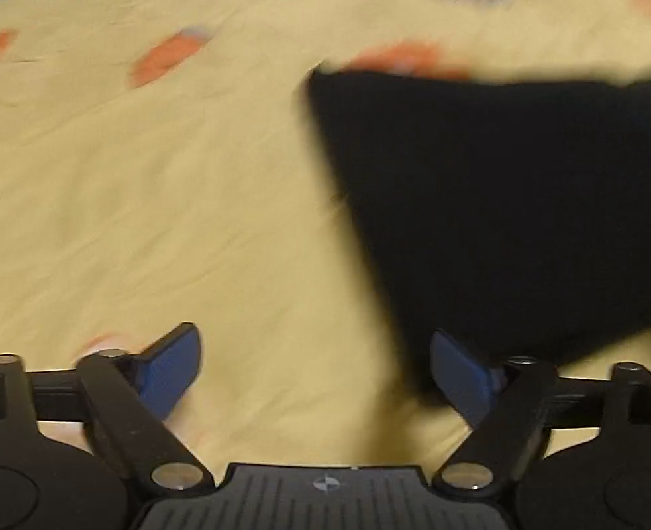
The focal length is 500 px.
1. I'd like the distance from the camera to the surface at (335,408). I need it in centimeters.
17.8
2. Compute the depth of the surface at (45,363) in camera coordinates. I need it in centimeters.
18.7
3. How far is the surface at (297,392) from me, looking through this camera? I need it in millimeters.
183
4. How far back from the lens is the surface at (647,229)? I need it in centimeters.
20.2
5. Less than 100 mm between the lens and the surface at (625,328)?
nope
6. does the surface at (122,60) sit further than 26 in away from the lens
nope
